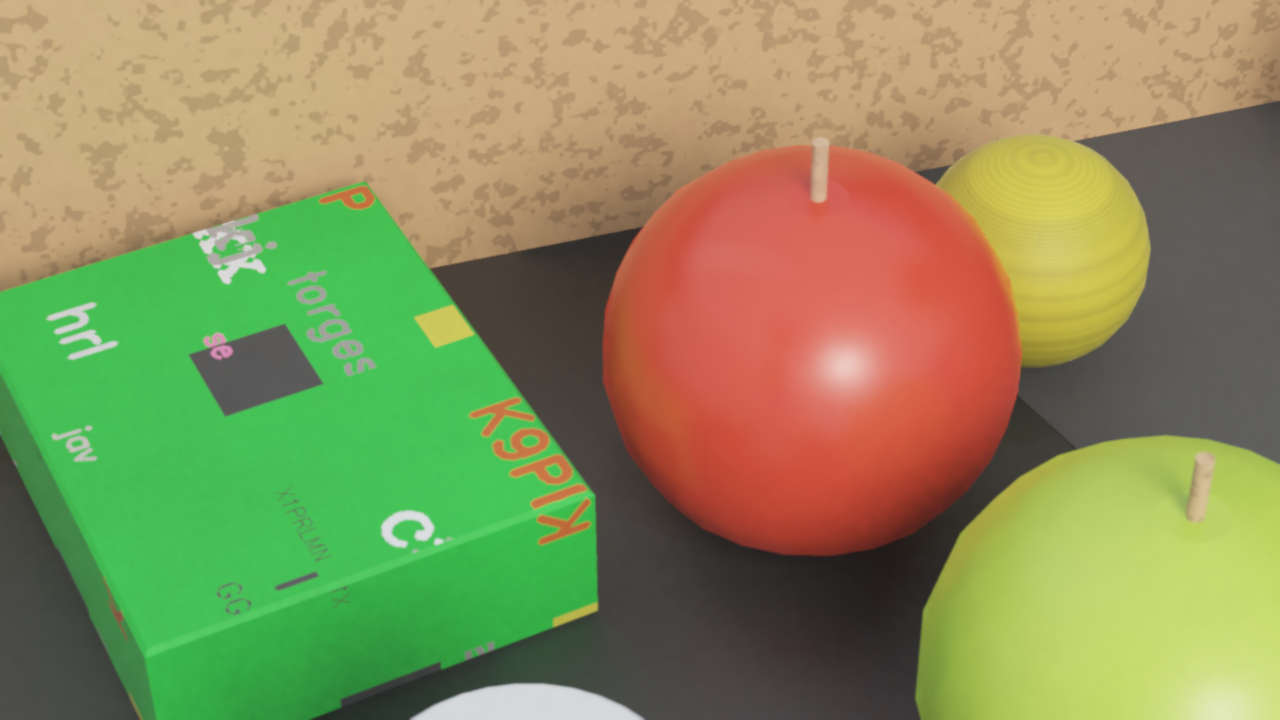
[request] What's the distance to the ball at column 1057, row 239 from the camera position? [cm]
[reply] 42.8 cm
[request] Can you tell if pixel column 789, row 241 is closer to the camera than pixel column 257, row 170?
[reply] yes
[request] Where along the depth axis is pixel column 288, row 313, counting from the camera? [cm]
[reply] 42.6 cm
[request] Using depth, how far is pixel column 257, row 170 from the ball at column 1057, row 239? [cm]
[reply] 13.7 cm
